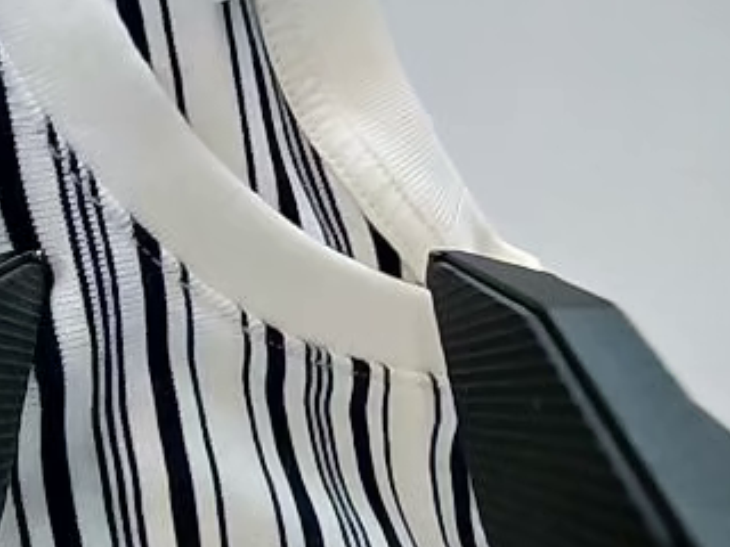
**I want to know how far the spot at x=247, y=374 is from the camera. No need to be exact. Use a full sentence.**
In this image, the depth of the spot at x=247, y=374 is roughly 0.12 metres.

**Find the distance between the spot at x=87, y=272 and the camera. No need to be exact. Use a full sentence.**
The spot at x=87, y=272 has a depth from the camera of 0.10 metres.

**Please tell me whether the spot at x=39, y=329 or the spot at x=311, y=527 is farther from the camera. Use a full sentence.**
As for the spot at x=39, y=329 and the spot at x=311, y=527, the farther away is the spot at x=311, y=527.

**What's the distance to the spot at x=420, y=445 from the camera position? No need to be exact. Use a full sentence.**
The camera is separated from the spot at x=420, y=445 by 0.14 metres.

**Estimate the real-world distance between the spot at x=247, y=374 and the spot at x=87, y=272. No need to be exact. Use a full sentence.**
A string stretched from the spot at x=247, y=374 to the spot at x=87, y=272 would measure 0.03 metres.

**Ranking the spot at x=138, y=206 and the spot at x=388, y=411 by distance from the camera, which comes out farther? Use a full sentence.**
Of the pair the spot at x=138, y=206 and the spot at x=388, y=411, the one farther out is the spot at x=388, y=411.

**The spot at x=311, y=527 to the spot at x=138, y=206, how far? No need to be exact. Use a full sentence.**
The vector from the spot at x=311, y=527 to the spot at x=138, y=206 has a length of 0.07 metres.

